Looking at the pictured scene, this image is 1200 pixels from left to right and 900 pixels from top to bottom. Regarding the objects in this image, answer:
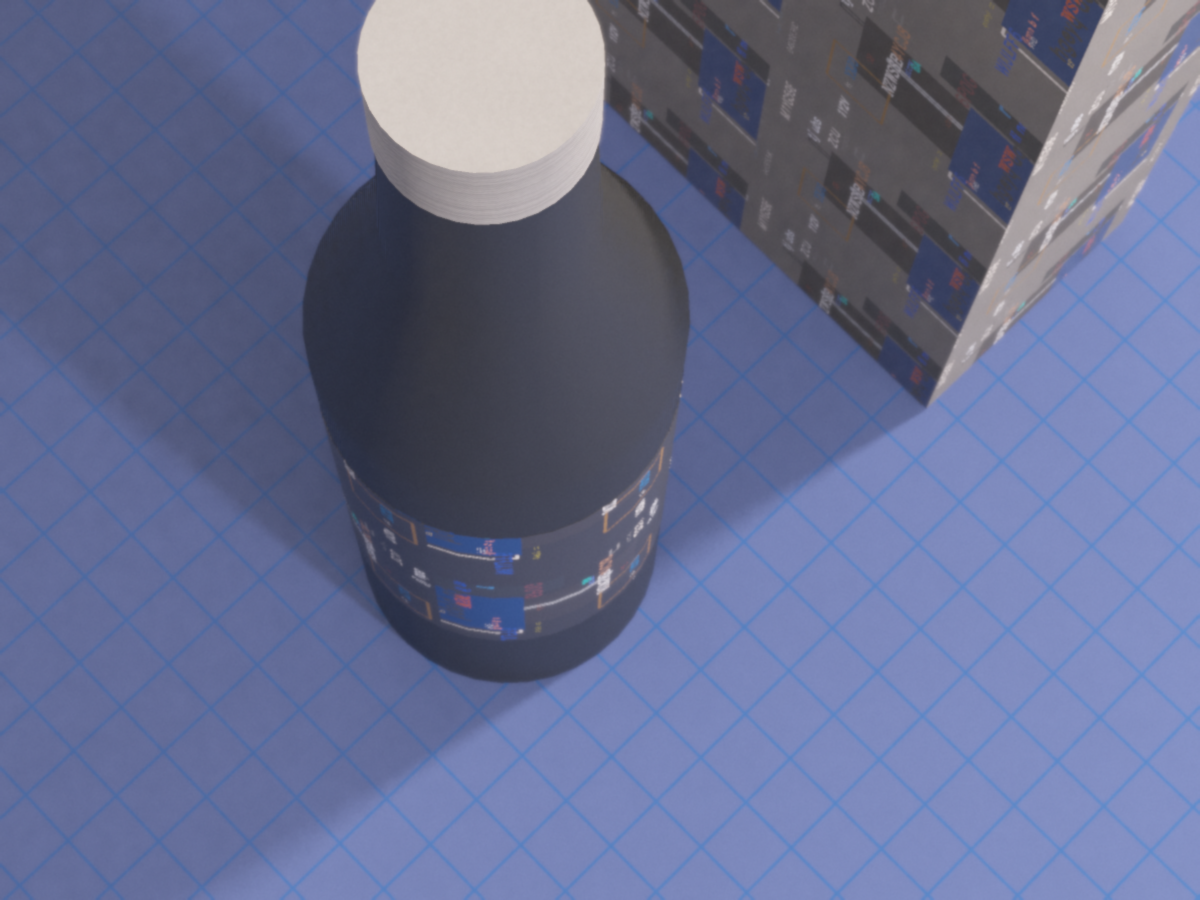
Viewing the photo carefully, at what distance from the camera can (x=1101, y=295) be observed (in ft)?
1.85

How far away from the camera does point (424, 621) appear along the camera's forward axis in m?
0.50

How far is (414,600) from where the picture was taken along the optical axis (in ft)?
1.61

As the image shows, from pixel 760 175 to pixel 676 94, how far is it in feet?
0.08

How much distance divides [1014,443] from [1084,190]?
0.08 meters

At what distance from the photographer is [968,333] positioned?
519 millimetres

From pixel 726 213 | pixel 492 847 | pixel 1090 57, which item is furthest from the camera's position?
pixel 726 213

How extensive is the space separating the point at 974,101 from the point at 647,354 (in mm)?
74

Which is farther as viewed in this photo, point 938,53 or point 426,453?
point 938,53

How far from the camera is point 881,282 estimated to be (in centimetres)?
52.3

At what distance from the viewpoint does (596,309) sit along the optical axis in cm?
38.1

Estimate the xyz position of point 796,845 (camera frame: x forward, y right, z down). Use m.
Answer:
(0.530, 0.039, 0.078)

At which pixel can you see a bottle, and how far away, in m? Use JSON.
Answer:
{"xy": [497, 341], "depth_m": 0.375}

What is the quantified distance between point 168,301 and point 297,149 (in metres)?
0.04

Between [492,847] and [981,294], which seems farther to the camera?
[492,847]

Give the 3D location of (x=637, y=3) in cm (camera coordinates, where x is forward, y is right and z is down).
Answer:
(51.7, 0.7, -8.6)

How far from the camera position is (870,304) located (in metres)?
0.54

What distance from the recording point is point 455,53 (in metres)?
0.33
